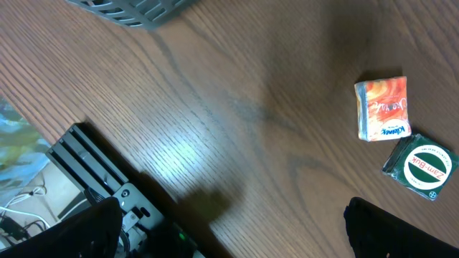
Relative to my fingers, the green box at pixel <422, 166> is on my right.
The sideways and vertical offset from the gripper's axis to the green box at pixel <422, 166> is 0.24 m to the right and 0.09 m down.
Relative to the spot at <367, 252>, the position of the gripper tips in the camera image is higher.
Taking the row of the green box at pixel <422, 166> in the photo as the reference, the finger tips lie below it.
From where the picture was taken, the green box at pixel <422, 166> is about 0.28 m away.
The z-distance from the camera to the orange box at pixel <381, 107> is 0.27 m.
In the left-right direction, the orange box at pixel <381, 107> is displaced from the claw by 0.18 m to the right.
